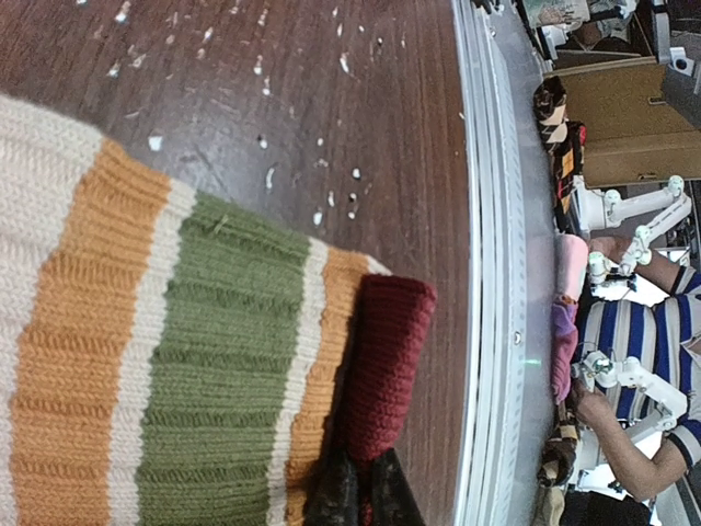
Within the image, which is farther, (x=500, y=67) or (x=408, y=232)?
(x=500, y=67)

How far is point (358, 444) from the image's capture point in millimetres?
86

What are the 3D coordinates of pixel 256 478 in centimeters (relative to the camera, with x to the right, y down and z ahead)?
(-2.3, 4.6, 7.2)

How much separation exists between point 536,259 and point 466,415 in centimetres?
21.9

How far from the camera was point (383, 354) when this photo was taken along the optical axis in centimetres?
9.2

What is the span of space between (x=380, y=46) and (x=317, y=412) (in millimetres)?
137

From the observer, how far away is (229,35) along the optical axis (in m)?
0.075

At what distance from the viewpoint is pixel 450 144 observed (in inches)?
7.20

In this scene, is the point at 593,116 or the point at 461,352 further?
the point at 593,116

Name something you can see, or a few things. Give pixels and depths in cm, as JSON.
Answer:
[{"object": "striped sock", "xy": [165, 363], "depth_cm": 5.8}]

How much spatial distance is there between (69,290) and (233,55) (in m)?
0.066

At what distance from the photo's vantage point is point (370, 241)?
0.391 feet

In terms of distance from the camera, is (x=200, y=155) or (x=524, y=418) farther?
(x=524, y=418)

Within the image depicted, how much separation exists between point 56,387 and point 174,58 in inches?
2.68

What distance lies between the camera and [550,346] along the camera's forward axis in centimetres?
41.8

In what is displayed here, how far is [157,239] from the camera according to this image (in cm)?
5.8

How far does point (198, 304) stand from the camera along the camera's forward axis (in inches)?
2.55

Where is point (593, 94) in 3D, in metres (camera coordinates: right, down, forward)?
(1.553, -1.191, 1.927)
